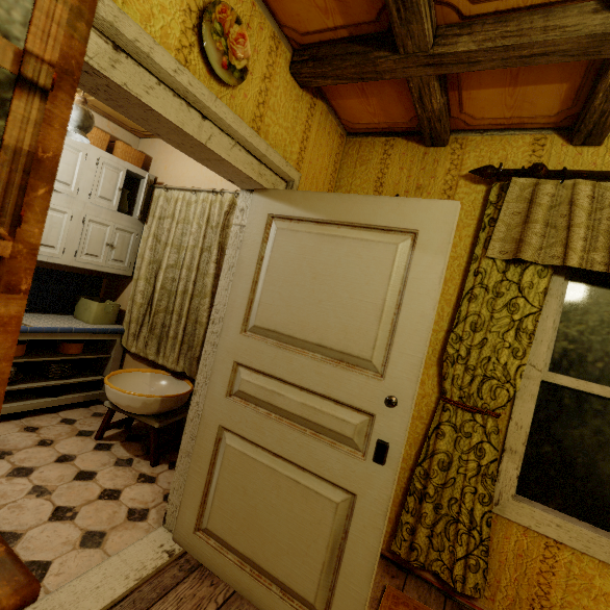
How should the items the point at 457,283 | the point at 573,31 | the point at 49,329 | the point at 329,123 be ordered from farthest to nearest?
the point at 49,329, the point at 329,123, the point at 457,283, the point at 573,31

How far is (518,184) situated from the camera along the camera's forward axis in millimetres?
1895

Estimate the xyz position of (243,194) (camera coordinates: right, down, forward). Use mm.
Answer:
(-373, -672, 1993)

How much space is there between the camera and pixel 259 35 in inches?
63.5

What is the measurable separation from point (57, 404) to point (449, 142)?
3.96 meters

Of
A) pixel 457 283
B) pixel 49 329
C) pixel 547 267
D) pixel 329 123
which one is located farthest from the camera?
pixel 49 329

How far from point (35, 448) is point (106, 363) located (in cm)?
107

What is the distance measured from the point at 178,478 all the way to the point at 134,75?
2.04m

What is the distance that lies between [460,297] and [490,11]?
1.45 m

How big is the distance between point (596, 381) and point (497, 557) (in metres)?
1.17

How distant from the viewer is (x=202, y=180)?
3.33 meters

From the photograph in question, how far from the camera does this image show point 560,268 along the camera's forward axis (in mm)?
1913

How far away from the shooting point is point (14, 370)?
2.94 meters

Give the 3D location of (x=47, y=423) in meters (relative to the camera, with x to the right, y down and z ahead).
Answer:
(-2.23, 1.01, 2.95)

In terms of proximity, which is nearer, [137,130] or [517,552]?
[517,552]

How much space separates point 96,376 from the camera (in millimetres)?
3502

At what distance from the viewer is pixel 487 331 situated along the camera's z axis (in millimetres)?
1978

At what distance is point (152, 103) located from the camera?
1202mm

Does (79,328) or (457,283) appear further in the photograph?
(79,328)

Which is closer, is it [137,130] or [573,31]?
[573,31]

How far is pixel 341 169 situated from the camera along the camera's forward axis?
2622mm

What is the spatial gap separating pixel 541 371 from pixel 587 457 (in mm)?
524

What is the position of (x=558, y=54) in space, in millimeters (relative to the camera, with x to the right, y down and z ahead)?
(1059, -1048, 1344)
